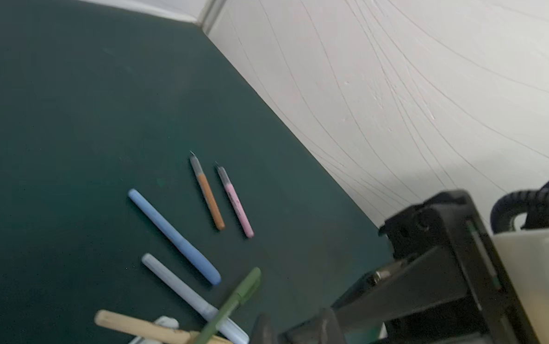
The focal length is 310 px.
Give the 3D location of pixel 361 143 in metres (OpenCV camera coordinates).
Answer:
(0.200, -0.062, 0.702)

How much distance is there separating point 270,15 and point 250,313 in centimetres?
63.9

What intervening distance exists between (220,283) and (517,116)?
58.0 cm

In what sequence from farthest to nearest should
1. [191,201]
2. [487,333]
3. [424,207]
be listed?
[191,201] → [424,207] → [487,333]

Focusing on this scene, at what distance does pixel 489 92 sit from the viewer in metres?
0.561

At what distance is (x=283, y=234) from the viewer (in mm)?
482

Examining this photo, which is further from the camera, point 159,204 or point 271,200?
point 271,200

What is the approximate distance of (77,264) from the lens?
0.292m

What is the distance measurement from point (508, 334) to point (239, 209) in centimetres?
35.2

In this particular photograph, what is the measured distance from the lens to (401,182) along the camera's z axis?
2.226 feet

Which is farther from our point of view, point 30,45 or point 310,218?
point 310,218

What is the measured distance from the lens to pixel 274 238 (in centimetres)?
46.4

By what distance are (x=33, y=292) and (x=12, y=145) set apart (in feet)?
0.488

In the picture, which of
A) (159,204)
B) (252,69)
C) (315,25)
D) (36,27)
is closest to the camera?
(159,204)

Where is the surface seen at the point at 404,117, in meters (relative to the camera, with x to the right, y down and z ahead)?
(0.276, -0.110, 0.645)

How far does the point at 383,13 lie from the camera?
622 millimetres

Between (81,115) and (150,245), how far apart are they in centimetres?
18.4

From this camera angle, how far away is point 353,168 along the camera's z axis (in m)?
0.725

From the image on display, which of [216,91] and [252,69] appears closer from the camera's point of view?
[216,91]

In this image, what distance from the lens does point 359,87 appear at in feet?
2.225

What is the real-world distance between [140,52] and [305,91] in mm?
366

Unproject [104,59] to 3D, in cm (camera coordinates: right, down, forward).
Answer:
(-26.6, -16.5, 49.1)

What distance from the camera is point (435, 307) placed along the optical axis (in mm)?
143
